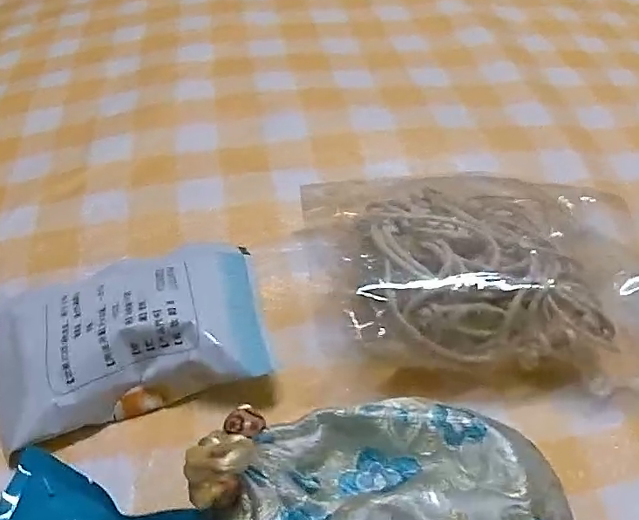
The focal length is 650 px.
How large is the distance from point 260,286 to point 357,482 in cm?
11.1

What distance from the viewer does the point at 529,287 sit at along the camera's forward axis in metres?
0.197

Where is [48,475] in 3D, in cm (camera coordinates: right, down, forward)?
(-7.7, 5.5, 16.3)

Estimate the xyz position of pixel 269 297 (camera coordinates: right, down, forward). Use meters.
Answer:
(-0.017, 0.013, 0.227)

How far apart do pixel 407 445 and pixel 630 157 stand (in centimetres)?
22.2

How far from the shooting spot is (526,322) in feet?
0.627

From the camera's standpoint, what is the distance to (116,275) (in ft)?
0.726

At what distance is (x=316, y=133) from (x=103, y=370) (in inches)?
5.91

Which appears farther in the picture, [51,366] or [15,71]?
[15,71]

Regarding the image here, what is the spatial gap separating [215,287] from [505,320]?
0.093 metres

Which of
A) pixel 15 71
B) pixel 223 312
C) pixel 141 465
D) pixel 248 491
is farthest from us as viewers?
pixel 15 71

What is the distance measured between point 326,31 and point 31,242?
0.205 m

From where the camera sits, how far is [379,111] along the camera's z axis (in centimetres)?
30.5

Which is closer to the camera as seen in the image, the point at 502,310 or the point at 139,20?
the point at 502,310

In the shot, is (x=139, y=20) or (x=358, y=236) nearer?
(x=358, y=236)

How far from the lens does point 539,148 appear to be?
0.952ft

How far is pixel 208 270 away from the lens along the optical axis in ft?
0.721

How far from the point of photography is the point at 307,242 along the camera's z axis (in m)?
0.245

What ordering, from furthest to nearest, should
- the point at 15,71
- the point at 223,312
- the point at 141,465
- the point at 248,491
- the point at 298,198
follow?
the point at 15,71
the point at 298,198
the point at 223,312
the point at 141,465
the point at 248,491

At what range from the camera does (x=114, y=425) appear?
0.630ft

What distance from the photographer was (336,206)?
243 millimetres

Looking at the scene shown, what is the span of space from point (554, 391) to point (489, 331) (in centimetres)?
3.5

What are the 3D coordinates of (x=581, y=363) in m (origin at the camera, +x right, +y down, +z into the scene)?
(0.089, 0.033, 0.206)
